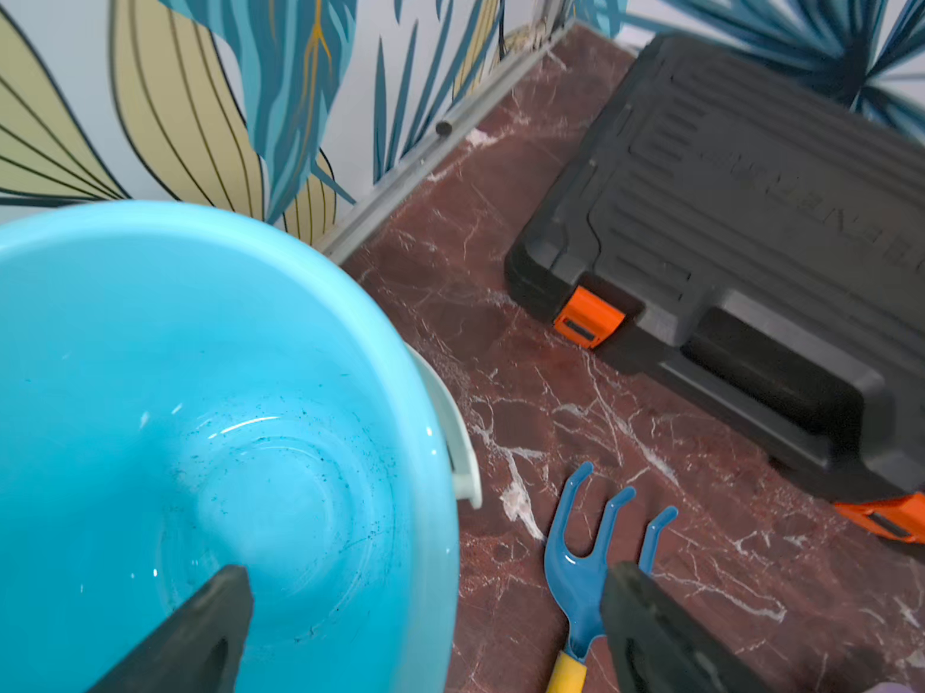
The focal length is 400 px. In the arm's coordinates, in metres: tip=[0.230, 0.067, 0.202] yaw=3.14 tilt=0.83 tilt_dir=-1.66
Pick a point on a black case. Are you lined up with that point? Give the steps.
Black case: pixel (788, 245)
Going straight down, the gripper lands at: (400, 534)
Error right in the image ~ 0.266 m
Error up in the image ~ 0.177 m
Image right, in the arm's axes = (cos(yaw), sin(yaw)) = (cos(3.14), sin(3.14)) = (-1.000, 0.002)
Image up, in the arm's axes = (-sin(yaw), cos(yaw)) = (-0.002, -1.000)
Move = error right * image right + error up * image up = 0.266 * (-1.000, 0.002) + 0.177 * (-0.002, -1.000) = (-0.266, -0.176) m
New position = tip + move = (0.230, 0.067) + (-0.266, -0.176) = (-0.036, -0.109) m
Distance to move = sqrt((-0.266)**2 + (-0.176)**2) = 0.319 m
Lined up (within 0.02 m)? 0.319 >= 0.02, so no
